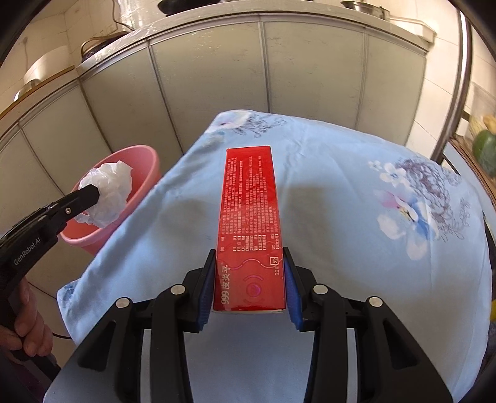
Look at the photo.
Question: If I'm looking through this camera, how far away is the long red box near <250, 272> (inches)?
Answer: 4.1 in from the camera.

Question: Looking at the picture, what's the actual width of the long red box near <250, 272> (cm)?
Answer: Something like 3.9 cm.

